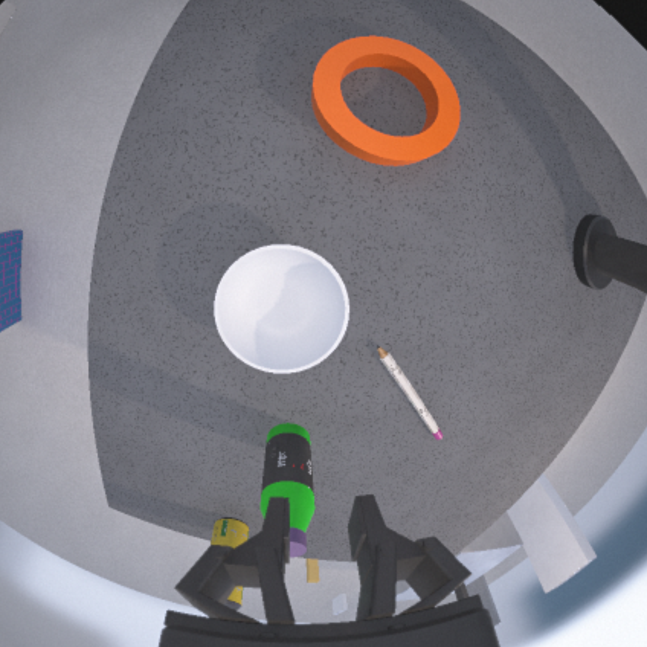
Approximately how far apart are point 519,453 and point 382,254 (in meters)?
0.372

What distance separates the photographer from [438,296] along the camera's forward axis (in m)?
0.250

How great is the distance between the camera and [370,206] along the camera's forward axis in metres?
0.220

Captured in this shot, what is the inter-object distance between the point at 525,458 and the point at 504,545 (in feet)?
3.658

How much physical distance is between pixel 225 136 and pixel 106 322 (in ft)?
0.654

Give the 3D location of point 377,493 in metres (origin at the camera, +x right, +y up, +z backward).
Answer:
(0.077, -0.222, -0.335)

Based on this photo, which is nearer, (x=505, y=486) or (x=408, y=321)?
(x=408, y=321)

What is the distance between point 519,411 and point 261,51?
1.556 ft

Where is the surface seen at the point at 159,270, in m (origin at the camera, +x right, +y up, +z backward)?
(-0.137, 0.049, -0.218)

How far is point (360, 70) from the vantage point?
0.585ft

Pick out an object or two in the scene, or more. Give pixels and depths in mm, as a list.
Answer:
- bowl (281, 309): 237 mm
- bottle (290, 479): 210 mm
- pencil (409, 391): 270 mm

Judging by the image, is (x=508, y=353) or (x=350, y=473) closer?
(x=508, y=353)

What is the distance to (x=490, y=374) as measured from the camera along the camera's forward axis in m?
0.286

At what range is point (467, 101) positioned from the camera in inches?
7.48

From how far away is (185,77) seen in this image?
16.4 cm

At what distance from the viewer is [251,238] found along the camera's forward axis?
21.9cm

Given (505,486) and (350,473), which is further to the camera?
(505,486)

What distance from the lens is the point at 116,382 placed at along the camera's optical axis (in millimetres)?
247
